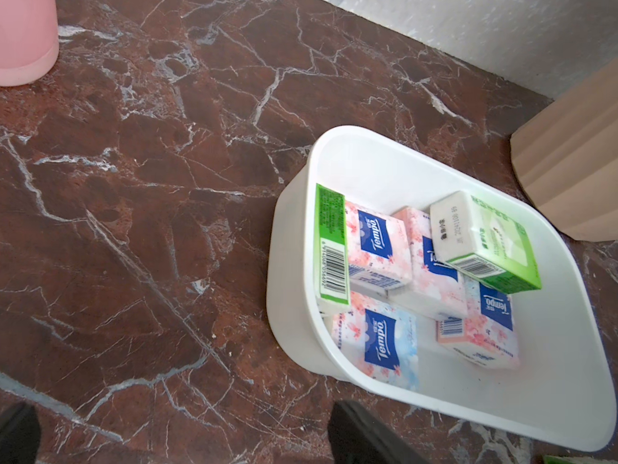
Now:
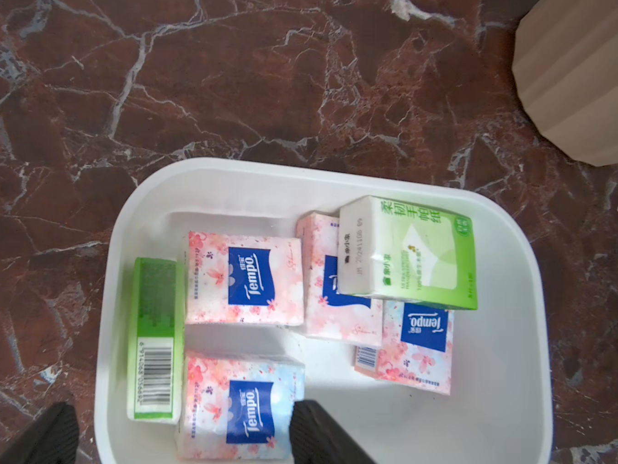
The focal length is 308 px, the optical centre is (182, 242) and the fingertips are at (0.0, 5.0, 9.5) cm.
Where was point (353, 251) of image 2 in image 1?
[450, 229]
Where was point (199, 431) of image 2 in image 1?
[344, 344]
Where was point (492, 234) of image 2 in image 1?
[542, 242]
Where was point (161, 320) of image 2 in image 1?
[335, 230]
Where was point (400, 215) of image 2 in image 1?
[484, 208]
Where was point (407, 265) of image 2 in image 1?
[495, 240]
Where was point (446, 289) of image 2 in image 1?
[522, 265]
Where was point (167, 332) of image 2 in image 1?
[339, 240]
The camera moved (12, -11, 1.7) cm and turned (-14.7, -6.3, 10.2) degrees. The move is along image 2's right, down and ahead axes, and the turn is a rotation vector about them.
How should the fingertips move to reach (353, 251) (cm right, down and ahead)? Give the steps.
In image 1: (450, 229)
Lens distortion: small
With the camera's turn undone = (450, 229) rotated by (14.7, 6.3, -10.2) degrees = (523, 80)
Shift in y = 80 − 251 = -171 px
Pixels from centre = 80 − 242 = -162 px
Depth = (focal length × move down − pixels from centre × move ahead) ÷ shift = (308 × (-11) − (-162) × 1.7) ÷ (-171) = (-3388 − (-275.4)) ÷ (-171) = -3112.6 ÷ (-171) = 18.2 cm
Right of the camera = (x − centre x) × depth ÷ focal length = (353 − 182) × 18.2 ÷ 308 = 10.1 cm
Down from the camera = (y − centre y) × depth ÷ focal length = (251 − 242) × 18.2 ÷ 308 = 0.5 cm
From the fingertips = (right, down, depth) − fingertips = (10.1, 0.5, 18.2) − (0.0, 5.0, 9.5) = (10.1, -4.5, 8.7) cm
Between the fingers? no
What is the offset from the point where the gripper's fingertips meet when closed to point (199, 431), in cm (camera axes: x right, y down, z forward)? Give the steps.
In image 1: (344, 344)
Lens distortion: small
With the camera's turn undone = (344, 344) rotated by (14.7, 6.3, -10.2) degrees = (392, 232)
Shift in y = 232 − 431 = -199 px
Pixels from centre = 232 − 242 = -10 px
Depth = (focal length × move down − pixels from centre × move ahead) ÷ shift = (308 × (-11) − (-10) × 1.7) ÷ (-199) = (-3388 − (-17)) ÷ (-199) = -3371 ÷ (-199) = 16.9 cm
Right of the camera ≈ 0.9 cm
Down from the camera ≈ 9.7 cm
From the fingertips = (right, down, depth) − fingertips = (0.9, 9.7, 16.9) − (0.0, 5.0, 9.5) = (0.9, 4.7, 7.4) cm
Between the fingers? no
